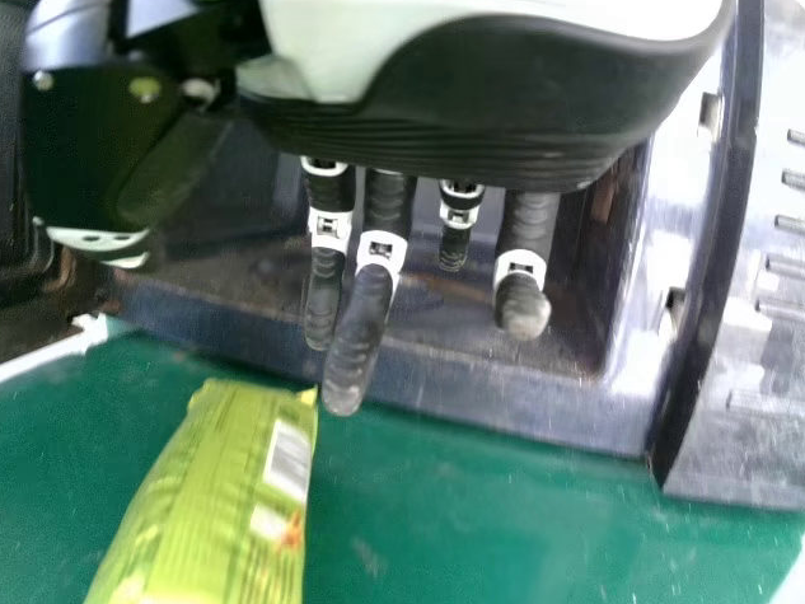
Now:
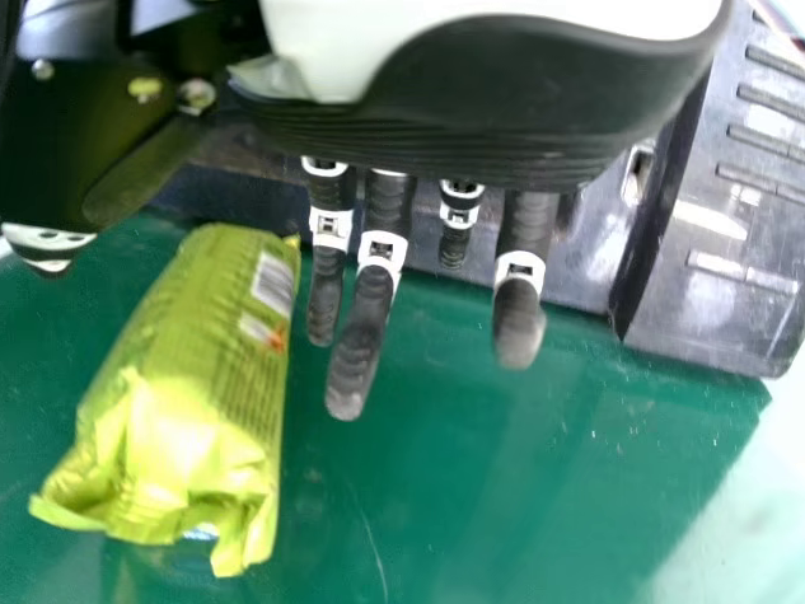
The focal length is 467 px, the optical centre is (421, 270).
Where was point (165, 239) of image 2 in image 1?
[179, 374]
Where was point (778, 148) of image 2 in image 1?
out of view
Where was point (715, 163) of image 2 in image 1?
[754, 296]
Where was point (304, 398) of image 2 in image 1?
[323, 575]
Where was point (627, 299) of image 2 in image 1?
[665, 440]
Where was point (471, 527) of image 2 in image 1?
out of view
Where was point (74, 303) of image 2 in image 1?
[79, 445]
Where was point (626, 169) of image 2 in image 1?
[659, 307]
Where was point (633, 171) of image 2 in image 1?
[667, 305]
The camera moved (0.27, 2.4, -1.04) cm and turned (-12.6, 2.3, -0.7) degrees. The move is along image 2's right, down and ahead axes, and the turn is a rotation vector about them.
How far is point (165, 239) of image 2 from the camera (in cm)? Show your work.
Match in image 1: (179, 374)
Lens distortion: too large to triangulate
Estimated depth ~ 25.4 cm
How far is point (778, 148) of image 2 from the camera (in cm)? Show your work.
Match in image 1: out of view, so can't triangulate
Estimated depth ~ 16.1 cm
